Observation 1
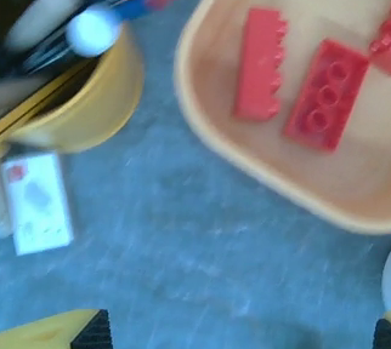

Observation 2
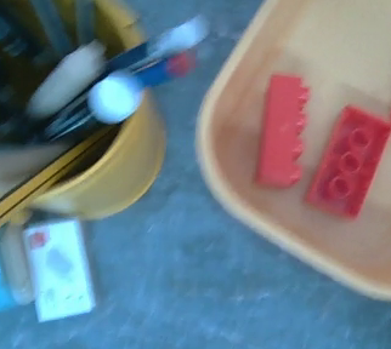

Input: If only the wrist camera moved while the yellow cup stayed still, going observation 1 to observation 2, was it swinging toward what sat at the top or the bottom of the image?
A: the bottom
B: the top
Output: B: the top
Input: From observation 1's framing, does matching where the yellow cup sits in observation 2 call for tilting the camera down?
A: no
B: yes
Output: A: no
